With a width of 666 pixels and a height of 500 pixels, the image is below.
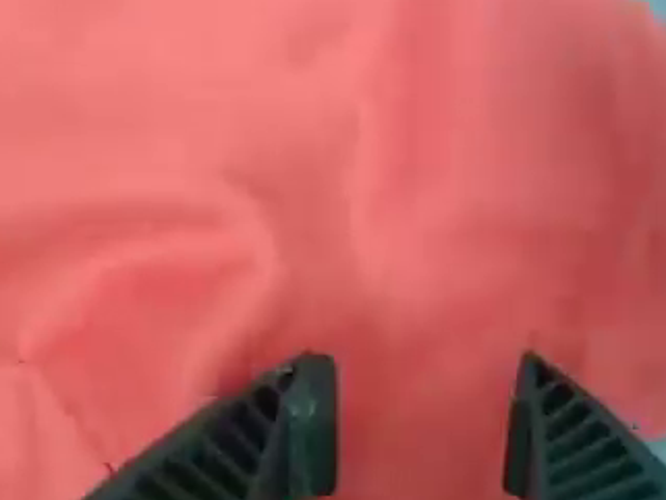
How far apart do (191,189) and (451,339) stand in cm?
4.8

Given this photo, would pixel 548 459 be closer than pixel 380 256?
Yes

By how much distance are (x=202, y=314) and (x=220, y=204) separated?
0.017 meters

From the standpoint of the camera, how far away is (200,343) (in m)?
0.147

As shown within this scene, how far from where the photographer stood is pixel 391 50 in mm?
152

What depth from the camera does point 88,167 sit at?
0.471 ft

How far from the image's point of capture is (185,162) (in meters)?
0.146

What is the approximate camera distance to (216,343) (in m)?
0.147

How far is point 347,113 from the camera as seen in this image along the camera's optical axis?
0.150 meters

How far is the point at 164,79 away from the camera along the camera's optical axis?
146 millimetres

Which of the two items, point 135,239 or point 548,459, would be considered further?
point 135,239

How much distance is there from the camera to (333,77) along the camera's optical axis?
0.150 metres

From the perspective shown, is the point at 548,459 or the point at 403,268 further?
the point at 403,268

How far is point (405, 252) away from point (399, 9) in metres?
0.040

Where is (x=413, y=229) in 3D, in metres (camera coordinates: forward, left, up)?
(0.151, -0.013, 0.003)

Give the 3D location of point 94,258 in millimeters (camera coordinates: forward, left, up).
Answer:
(144, 36, -1)

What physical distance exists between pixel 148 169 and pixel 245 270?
2.1 centimetres

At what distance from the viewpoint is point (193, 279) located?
0.480 feet

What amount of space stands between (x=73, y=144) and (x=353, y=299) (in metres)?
0.049

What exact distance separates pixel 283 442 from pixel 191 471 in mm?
15

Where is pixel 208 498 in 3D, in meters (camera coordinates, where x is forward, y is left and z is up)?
(0.105, 0.014, -0.027)
